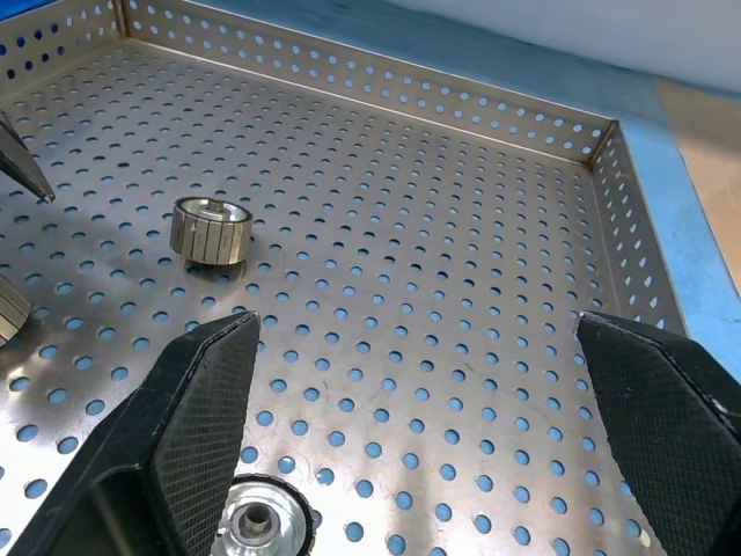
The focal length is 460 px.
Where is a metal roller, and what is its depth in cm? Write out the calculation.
Location: (212, 228)
Opposite edges: (173, 225), (250, 238)
Size in the image = √((250 − 173)² + (238 − 225)²) = 78 px
Physical size ≈ 3.6 cm
Distance = focal length × physical size ÷ size in the image = 460 × 3.6 ÷ 78 = 21.2 cm
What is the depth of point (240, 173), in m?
0.28
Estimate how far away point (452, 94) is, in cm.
35.3
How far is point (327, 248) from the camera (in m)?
0.25
